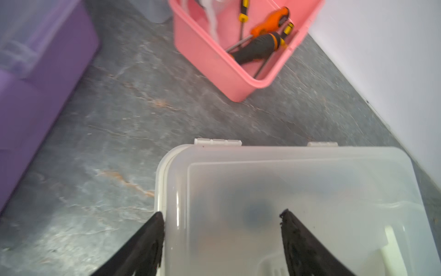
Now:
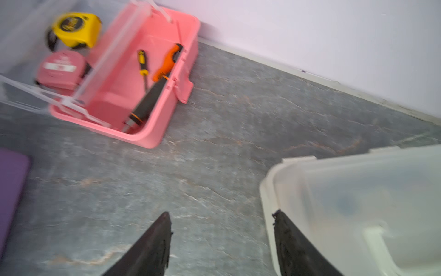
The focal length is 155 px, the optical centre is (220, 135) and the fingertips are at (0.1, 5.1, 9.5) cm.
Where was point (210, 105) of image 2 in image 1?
[293, 89]
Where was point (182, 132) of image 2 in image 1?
[263, 102]
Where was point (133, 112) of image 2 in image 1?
[232, 54]
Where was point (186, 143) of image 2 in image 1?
[265, 115]
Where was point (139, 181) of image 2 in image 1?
[214, 130]
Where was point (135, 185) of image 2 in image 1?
[209, 132]
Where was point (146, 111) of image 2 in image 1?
[246, 58]
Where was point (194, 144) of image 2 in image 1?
[272, 119]
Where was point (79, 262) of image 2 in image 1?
[135, 186]
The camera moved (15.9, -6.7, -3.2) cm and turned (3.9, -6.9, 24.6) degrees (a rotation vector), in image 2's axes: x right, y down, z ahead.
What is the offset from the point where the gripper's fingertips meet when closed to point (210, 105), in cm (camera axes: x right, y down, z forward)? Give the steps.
Same point in image 1: (293, 89)
Lens distortion: small
Corrected for the turn = (293, 89) rotated by (-3.9, 6.9, -24.6) degrees = (289, 67)
Parallax in x = 289 − 210 = 79 px
Pixels from centre = 289 − 220 = 69 px
Depth = (focal length × move right − pixels from centre × move ahead) ÷ parallax = (155 × 15.9 − 69 × (-3.2)) ÷ 79 = (2464.5 − (-220.8)) ÷ 79 = 2685.3 ÷ 79 = 34.0 cm
Right of the camera ≈ -2.1 cm
Down from the camera ≈ -6.1 cm
From the fingertips = (right, down, depth) − fingertips = (-2.1, -6.1, 34.0) − (0.1, 5.1, 9.5) = (-2.2, -11.2, 24.5) cm
Is that point where the fingertips would close? no
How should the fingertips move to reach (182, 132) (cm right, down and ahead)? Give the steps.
Same point in image 1: (263, 102)
Lens distortion: small
Corrected for the turn = (263, 102) rotated by (-3.9, 6.9, -24.6) degrees = (266, 93)
Parallax in x = 266 − 182 = 84 px
Pixels from centre = 266 − 220 = 46 px
Depth = (focal length × move right − pixels from centre × move ahead) ÷ parallax = (155 × 15.9 − 46 × (-3.2)) ÷ 84 = (2464.5 − (-147.2)) ÷ 84 = 2611.7 ÷ 84 = 31.1 cm
Right of the camera ≈ -7.7 cm
Down from the camera ≈ -0.4 cm
From the fingertips = (right, down, depth) − fingertips = (-7.7, -0.4, 31.1) − (0.1, 5.1, 9.5) = (-7.8, -5.5, 21.6) cm
Is that point where the fingertips would close? no
